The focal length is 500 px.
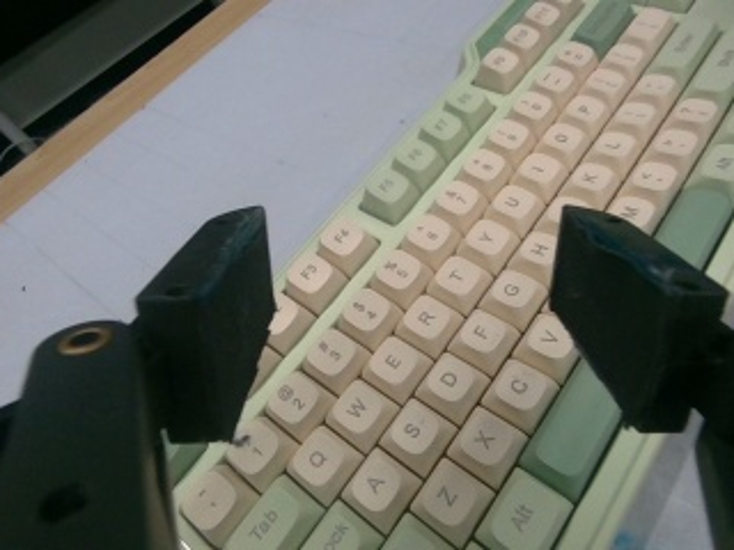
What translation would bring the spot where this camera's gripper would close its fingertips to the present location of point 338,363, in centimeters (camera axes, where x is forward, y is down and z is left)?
(5.6, 3.3, 1.9)

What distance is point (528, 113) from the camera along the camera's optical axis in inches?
8.02

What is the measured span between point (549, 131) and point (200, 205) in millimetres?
190

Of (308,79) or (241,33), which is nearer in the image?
(308,79)

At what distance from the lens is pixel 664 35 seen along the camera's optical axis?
216mm

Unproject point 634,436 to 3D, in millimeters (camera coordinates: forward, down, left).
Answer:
(138, 46, -76)

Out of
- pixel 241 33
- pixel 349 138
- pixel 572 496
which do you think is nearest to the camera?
pixel 572 496

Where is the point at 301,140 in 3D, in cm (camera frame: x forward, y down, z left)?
(29.4, -7.9, 3.8)

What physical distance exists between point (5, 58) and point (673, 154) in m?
1.620

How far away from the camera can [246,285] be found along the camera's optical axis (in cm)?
9.3

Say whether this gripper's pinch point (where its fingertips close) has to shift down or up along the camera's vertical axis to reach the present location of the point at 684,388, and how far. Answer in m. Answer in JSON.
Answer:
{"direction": "down", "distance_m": 0.022}

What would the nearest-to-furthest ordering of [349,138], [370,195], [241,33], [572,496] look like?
1. [572,496]
2. [370,195]
3. [349,138]
4. [241,33]

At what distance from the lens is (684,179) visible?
177 millimetres

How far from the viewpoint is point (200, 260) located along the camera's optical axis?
86mm

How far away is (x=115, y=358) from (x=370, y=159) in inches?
8.40

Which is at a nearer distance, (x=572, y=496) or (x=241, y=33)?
(x=572, y=496)

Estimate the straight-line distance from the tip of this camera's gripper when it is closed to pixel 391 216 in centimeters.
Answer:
9.1

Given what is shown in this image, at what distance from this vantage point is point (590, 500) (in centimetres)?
13.2

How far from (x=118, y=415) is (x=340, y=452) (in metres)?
0.098

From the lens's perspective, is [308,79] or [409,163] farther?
[308,79]

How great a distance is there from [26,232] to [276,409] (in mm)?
253

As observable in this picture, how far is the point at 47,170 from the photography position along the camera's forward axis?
382mm

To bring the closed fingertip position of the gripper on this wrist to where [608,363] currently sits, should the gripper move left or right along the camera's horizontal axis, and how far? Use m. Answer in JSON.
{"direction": "right", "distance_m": 0.035}

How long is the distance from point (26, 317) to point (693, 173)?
32.2cm

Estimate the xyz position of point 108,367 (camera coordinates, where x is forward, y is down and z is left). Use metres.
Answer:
(0.070, 0.013, 0.036)

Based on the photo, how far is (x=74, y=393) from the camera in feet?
0.215

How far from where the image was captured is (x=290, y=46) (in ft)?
1.184
